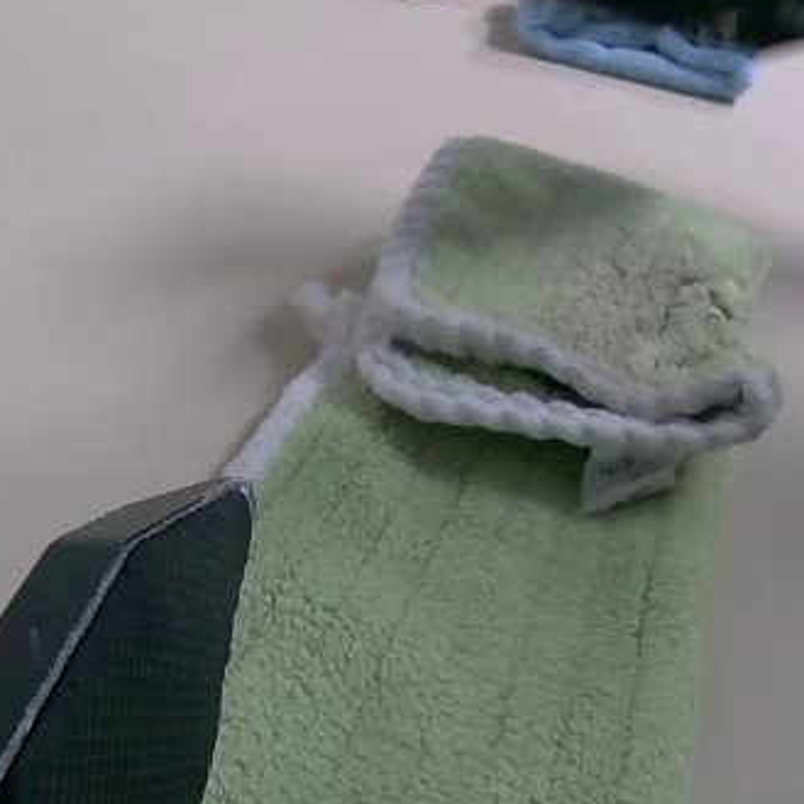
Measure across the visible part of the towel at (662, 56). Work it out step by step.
Physical span ≈ 14.3 cm
Opposite edges: (518, 20), (750, 78)
Span in the image = √((750 − 518)² + (78 − 20)²) = 239 px
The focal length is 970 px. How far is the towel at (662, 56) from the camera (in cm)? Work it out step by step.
Depth = focal length × physical span ÷ span in the image = 970 × 14.3 ÷ 239 = 58.0 cm
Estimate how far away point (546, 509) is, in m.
0.236
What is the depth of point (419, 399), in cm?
23.1
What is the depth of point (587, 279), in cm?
28.2
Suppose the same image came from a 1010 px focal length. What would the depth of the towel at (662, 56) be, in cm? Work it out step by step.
Depth = focal length × physical span ÷ span in the image = 1010 × 14.3 ÷ 239 = 60.4 cm
